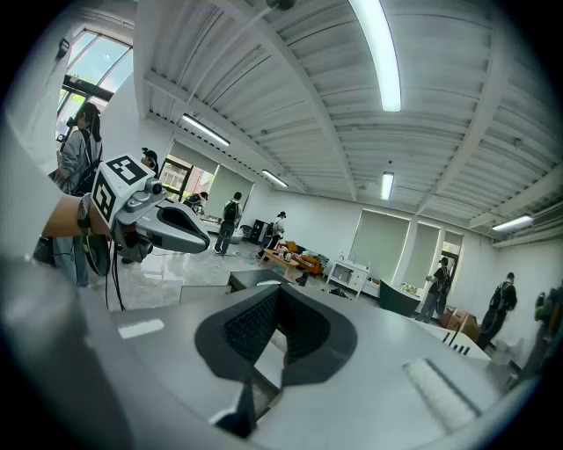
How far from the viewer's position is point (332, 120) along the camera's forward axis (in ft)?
5.318

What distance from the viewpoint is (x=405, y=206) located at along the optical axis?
9.856 feet

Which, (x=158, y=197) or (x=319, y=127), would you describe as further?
(x=319, y=127)

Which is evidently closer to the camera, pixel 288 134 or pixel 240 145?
pixel 288 134

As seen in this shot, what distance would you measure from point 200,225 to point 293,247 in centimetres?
454.1

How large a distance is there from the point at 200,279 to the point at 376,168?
12.503 feet

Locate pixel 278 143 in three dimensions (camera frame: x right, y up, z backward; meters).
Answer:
(-0.075, 1.721, -2.745)

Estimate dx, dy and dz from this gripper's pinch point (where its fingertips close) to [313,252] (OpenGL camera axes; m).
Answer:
(1.107, -1.070, -4.347)

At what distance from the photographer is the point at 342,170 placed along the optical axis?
8.382 ft

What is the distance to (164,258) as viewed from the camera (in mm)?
1889

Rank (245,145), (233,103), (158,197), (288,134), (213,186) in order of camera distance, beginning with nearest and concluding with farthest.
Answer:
(158,197)
(233,103)
(288,134)
(245,145)
(213,186)

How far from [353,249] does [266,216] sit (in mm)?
3930

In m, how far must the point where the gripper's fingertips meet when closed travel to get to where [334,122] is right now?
2.292

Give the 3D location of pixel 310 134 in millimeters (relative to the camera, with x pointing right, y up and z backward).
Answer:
(526, 1541, -2131)

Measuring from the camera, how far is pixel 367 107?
1.170 m

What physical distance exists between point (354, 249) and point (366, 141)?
10.816 ft

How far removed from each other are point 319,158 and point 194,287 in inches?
122.70

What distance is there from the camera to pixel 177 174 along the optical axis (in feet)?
11.582

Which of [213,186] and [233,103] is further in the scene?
[213,186]

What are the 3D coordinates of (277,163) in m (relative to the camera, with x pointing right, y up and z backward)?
(-0.121, 1.646, -3.644)

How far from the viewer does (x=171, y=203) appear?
7.28 inches

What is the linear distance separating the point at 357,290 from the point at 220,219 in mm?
5269

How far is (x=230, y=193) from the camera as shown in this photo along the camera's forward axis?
16.295 feet

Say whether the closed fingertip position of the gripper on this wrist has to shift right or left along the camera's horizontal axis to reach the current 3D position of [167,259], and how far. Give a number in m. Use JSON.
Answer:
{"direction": "left", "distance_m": 2.048}

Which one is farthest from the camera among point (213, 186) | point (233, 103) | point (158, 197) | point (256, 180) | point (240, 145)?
point (256, 180)

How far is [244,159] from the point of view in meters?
4.345

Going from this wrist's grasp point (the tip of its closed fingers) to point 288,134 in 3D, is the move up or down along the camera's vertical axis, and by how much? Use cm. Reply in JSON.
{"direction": "up", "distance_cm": 172.1}
